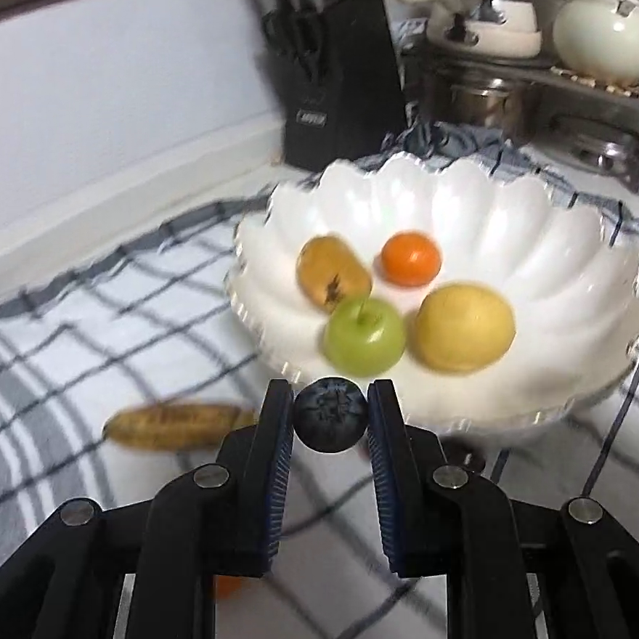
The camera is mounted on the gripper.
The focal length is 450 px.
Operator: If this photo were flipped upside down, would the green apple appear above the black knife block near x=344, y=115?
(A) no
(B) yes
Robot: (B) yes
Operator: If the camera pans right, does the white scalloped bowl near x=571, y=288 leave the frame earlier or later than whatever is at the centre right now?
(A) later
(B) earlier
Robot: (A) later
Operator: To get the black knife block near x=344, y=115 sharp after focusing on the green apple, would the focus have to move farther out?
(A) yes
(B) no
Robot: (A) yes
